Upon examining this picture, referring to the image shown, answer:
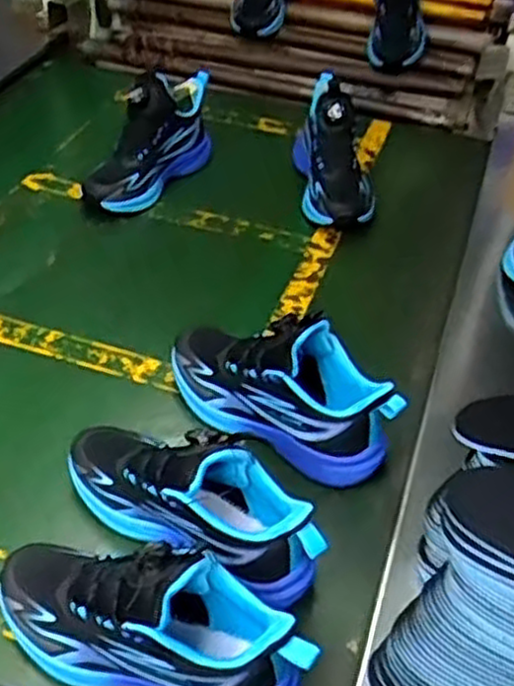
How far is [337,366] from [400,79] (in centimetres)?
75.7

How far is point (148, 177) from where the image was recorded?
1.017 meters

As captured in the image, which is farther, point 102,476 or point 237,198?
point 237,198

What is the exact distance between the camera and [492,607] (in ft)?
1.579

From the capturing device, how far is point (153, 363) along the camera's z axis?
81.5cm

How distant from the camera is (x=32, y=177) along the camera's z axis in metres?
1.057

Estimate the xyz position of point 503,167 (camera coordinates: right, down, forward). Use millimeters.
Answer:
(356, -253, 1166)

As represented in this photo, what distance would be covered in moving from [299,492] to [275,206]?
583mm

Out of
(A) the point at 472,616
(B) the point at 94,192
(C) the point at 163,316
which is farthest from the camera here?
(B) the point at 94,192

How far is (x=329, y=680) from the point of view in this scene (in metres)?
0.593

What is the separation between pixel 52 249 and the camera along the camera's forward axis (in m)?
0.962

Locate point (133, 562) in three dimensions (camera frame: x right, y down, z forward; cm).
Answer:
(-8.8, 15.7, 54.0)

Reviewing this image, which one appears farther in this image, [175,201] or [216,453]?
[175,201]

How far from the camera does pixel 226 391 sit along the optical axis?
29.14 inches

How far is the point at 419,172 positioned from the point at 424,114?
3.61 inches

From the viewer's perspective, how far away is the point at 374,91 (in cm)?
134.9

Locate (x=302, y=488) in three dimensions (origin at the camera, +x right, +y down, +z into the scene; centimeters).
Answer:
(4.4, 14.1, 74.7)

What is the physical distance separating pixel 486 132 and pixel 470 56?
12.3 cm

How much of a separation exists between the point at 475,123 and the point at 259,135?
1.248 feet

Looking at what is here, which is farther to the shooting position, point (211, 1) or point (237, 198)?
point (211, 1)

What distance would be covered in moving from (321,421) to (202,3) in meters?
1.023

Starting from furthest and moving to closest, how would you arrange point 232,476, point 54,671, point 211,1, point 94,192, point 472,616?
point 211,1 → point 94,192 → point 232,476 → point 54,671 → point 472,616

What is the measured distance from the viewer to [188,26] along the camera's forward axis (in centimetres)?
144.0
